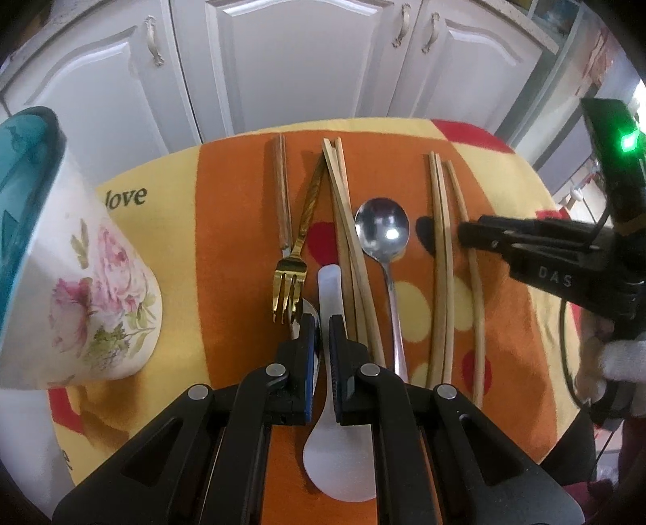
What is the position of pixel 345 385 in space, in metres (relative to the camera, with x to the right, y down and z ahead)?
(0.008, 0.039, 0.074)

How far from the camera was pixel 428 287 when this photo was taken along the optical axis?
0.160m

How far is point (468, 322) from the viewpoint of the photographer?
0.152 meters

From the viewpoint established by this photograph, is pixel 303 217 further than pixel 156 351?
Yes

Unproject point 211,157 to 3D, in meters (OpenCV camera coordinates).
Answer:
(-0.096, -0.094, 0.191)

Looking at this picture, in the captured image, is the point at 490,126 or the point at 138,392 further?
the point at 490,126

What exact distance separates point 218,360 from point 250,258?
0.068m

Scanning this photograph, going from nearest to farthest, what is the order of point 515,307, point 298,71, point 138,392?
point 138,392, point 515,307, point 298,71

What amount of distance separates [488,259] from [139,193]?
307 millimetres

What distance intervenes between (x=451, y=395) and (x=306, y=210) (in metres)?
0.147

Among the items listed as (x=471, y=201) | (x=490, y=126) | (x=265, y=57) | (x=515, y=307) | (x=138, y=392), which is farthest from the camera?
(x=490, y=126)

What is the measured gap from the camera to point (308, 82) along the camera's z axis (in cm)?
40.6

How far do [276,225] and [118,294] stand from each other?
11.1 cm

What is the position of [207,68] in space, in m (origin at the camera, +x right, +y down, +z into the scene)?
(-0.206, -0.359, 0.314)

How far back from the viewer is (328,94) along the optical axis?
0.444 metres

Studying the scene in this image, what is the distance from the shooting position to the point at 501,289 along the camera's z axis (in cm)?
16.4

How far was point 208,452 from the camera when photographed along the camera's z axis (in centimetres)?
5.0

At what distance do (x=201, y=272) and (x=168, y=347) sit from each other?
54 millimetres

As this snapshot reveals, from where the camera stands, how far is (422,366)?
13.8cm

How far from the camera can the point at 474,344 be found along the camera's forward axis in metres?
0.145

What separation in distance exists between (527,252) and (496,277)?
0.291 ft

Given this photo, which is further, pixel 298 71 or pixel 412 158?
pixel 298 71

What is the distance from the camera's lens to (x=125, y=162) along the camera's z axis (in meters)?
0.428
